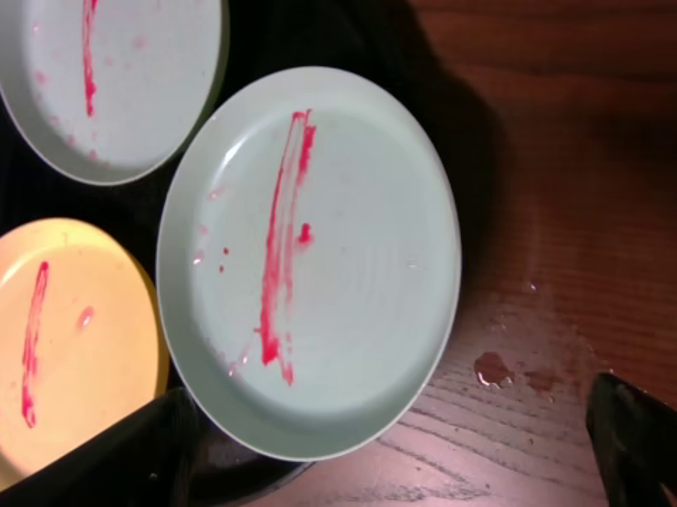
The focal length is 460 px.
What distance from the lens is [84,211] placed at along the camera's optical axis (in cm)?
32.9

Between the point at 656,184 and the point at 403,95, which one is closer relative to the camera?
the point at 656,184

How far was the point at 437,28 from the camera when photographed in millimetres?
226

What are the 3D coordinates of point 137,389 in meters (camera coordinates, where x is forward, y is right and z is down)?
(0.285, -0.119, 0.081)

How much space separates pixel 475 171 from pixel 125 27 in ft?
0.755

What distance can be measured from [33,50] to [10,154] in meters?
0.085

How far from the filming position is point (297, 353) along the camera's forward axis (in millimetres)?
236

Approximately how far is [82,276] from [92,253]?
0.017 meters

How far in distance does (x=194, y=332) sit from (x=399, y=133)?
0.526 feet

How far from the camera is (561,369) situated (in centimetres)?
19.9

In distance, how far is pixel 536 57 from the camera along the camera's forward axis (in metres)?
0.205

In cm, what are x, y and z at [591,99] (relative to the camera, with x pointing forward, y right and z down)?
(19.5, 11.3, -6.9)

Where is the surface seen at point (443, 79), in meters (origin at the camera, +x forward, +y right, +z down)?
(0.224, 0.052, -0.087)

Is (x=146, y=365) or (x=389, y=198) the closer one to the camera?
(x=389, y=198)

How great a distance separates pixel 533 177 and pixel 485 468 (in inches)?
5.49

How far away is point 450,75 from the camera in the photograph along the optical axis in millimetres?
222

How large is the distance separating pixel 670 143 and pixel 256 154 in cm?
19.8

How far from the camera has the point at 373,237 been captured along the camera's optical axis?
21.6 centimetres

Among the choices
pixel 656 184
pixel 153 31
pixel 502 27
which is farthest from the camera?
pixel 153 31

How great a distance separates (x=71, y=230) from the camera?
312 mm

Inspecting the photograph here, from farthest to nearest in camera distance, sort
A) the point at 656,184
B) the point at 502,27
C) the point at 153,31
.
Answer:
the point at 153,31 > the point at 502,27 > the point at 656,184

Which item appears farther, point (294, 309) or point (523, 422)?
point (294, 309)

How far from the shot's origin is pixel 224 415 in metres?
0.241
